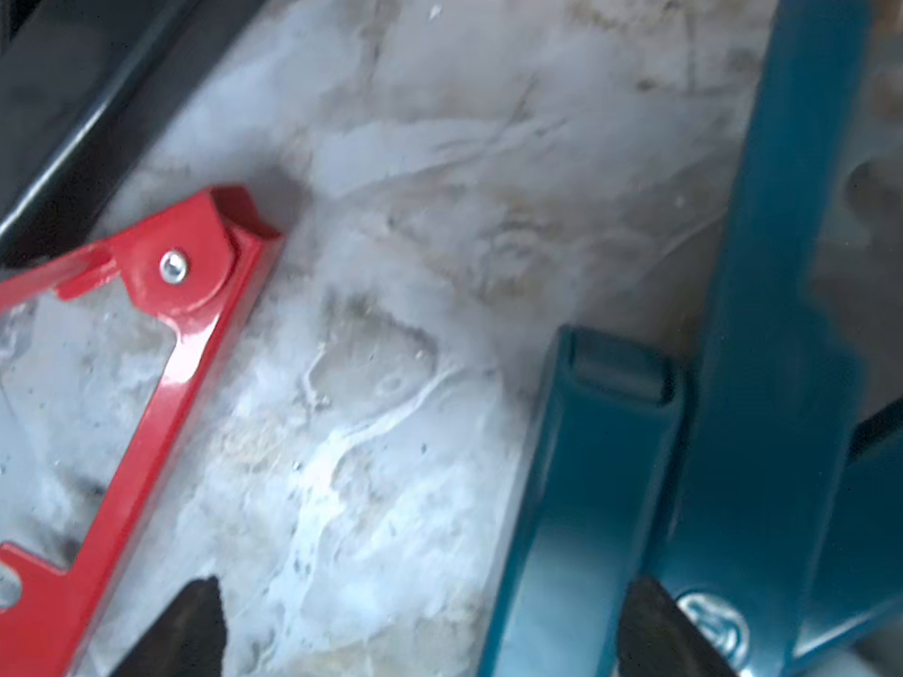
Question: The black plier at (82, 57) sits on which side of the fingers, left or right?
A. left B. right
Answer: A

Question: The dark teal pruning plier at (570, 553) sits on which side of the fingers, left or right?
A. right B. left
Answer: A

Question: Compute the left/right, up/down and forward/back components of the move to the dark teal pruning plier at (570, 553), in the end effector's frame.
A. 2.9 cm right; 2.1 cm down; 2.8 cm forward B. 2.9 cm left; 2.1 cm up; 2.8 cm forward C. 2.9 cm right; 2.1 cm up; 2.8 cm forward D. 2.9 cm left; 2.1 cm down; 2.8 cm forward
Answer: A

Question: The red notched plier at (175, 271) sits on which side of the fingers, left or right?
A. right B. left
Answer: B

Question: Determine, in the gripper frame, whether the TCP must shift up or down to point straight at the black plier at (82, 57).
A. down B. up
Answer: B

